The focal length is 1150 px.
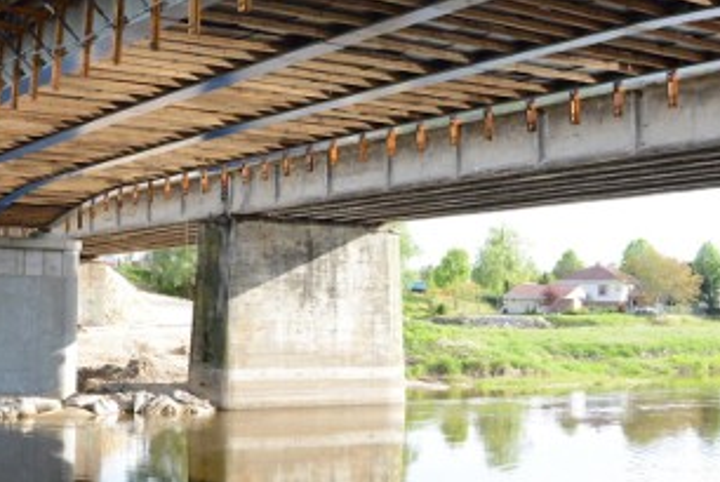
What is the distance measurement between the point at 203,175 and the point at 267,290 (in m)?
4.34

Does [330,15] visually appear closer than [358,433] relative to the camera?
Yes

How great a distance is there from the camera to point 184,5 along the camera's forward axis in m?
13.8

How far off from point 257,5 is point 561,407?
87.0ft

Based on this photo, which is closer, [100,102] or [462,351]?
[100,102]

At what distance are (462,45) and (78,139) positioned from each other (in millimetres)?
9829

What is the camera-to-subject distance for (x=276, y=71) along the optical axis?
16837mm

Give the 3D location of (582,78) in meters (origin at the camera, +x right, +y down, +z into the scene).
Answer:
(3.58, -2.62, 18.58)

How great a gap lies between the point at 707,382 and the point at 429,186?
101 feet

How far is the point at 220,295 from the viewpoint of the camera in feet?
112

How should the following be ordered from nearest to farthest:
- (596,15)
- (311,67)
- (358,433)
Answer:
(596,15) < (311,67) < (358,433)

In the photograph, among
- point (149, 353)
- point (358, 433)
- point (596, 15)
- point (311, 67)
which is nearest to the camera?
point (596, 15)

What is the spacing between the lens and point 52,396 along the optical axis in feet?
116

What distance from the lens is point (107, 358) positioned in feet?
154

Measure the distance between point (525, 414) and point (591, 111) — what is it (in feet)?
53.3

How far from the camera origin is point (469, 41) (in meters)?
15.6

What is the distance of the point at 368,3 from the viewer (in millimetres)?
13945

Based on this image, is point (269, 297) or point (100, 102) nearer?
point (100, 102)

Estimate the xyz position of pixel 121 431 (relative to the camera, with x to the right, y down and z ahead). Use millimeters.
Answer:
(-6340, 5053, 30384)

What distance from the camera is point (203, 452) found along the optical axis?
26.2 metres

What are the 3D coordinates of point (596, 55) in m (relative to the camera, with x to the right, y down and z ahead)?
(3.38, -2.67, 16.49)

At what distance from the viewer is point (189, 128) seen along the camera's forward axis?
22.3 m

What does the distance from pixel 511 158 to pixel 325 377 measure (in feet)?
47.2
